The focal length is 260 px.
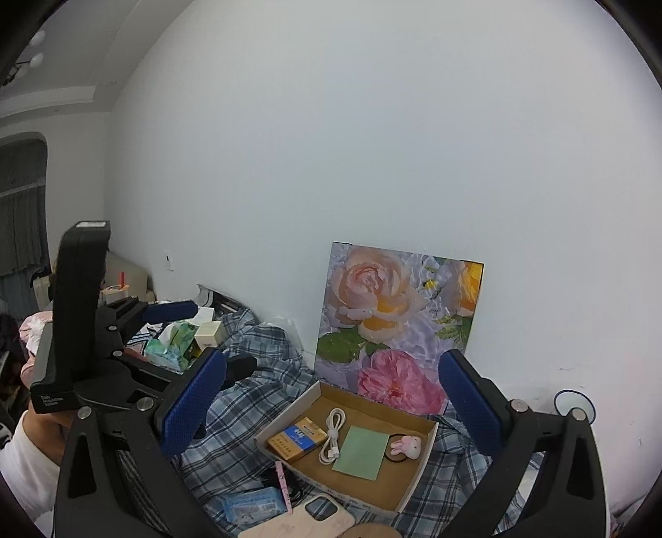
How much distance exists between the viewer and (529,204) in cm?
31.9

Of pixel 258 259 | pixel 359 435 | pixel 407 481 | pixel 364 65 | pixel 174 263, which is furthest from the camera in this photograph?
pixel 174 263

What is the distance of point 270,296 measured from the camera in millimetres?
671

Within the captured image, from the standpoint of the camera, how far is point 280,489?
0.841ft

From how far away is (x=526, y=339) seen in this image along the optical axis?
362 millimetres

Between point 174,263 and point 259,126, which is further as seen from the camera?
point 174,263

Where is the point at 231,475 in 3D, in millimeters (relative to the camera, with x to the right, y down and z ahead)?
(-149, 298, 272)

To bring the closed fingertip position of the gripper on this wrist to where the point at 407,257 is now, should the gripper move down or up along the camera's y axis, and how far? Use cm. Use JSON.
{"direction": "up", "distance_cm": 7.0}

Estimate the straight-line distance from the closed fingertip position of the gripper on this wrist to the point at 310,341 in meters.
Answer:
0.525

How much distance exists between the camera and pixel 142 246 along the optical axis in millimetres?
1182

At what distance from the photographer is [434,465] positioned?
30.3 centimetres

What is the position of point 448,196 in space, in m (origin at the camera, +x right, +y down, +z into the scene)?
(0.205, -0.139, 0.394)

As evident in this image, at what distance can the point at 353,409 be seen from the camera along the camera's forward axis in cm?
43.7

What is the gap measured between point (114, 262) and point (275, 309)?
1764 millimetres

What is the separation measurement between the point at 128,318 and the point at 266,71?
2.303ft

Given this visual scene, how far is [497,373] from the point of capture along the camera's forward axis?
1.325 ft

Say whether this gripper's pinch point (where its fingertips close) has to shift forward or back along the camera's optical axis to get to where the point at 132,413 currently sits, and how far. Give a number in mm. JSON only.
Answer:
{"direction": "back", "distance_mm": 75}

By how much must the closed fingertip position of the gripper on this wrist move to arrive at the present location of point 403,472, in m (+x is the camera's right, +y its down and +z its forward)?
(0.111, 0.267, 0.167)

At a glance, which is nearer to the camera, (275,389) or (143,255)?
(275,389)

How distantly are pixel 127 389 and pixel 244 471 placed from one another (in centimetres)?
30.8

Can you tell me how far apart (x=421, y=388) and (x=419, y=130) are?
1.563 feet

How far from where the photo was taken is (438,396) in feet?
1.309

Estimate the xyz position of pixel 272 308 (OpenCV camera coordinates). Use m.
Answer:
(-0.159, 0.088, 0.677)

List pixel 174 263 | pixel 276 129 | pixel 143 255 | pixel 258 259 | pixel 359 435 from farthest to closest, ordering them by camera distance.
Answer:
pixel 143 255 > pixel 174 263 > pixel 258 259 > pixel 276 129 > pixel 359 435

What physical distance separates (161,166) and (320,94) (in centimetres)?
87.1

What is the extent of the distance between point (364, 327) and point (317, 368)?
15.4 cm

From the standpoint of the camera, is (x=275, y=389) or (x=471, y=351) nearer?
(x=471, y=351)
